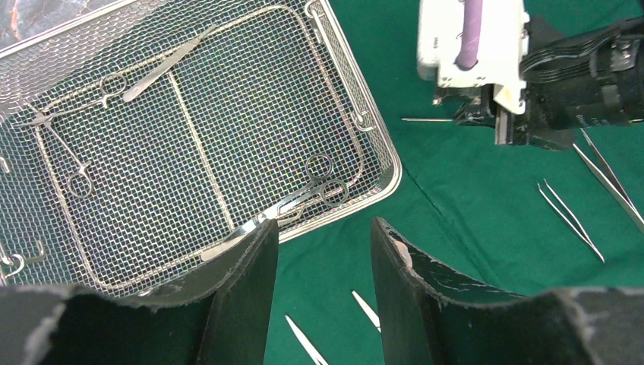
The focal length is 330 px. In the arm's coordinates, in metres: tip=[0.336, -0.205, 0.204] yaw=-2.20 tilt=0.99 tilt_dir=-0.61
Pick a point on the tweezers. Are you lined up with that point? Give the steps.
Tweezers: at (602, 171)
Going straight down, the gripper lands at: (330, 221)
Error right in the picture: about 0.276 m
Error up in the picture: about 0.045 m
Picture right, in the arm's axes = (cos(yaw), sin(yaw)) = (cos(-2.20), sin(-2.20)) = (-0.589, -0.808)
Picture up, in the arm's axes = (-sin(yaw), cos(yaw)) = (0.808, -0.589)
Move = error right * picture right + error up * picture up = 0.276 * (-0.589, -0.808) + 0.045 * (0.808, -0.589) = (-0.126, -0.250) m
New position = tip + move = (0.336, -0.205) + (-0.126, -0.250) = (0.210, -0.455) m
Distance to move = sqrt((-0.126)^2 + (-0.250)^2) = 0.280 m
Lined up (within 0.02 m)? 0.280 >= 0.02, so no
